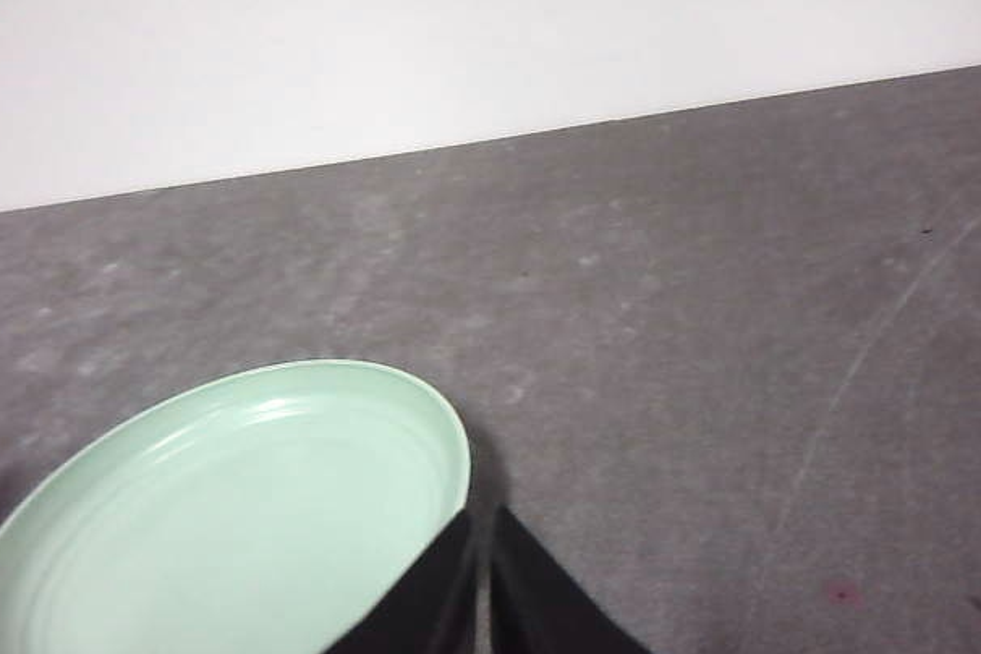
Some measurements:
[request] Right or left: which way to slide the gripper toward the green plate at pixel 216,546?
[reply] left
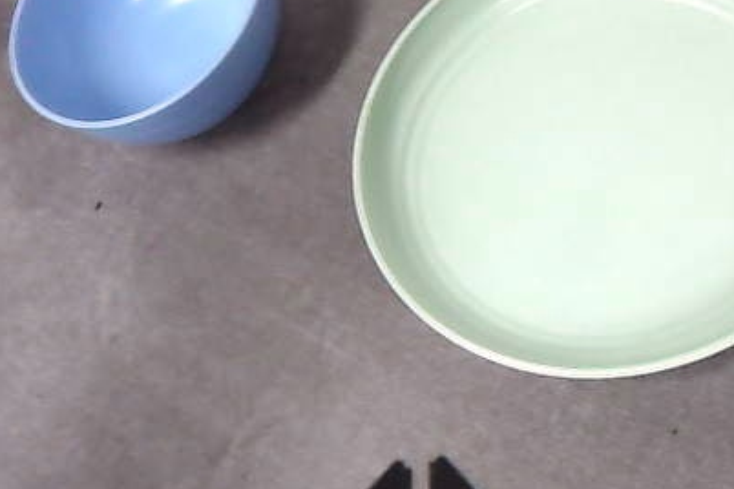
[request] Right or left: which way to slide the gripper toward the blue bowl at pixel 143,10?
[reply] left
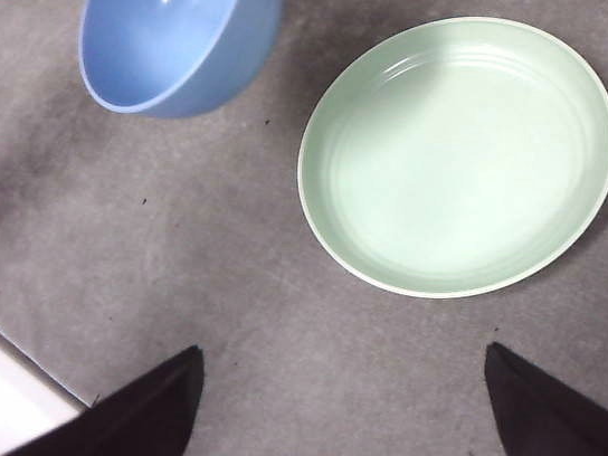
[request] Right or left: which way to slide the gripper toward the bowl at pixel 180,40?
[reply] left
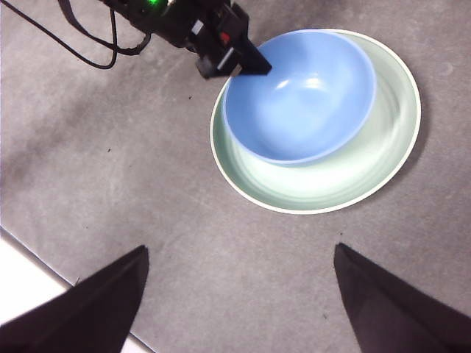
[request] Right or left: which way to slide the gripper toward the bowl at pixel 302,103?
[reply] right
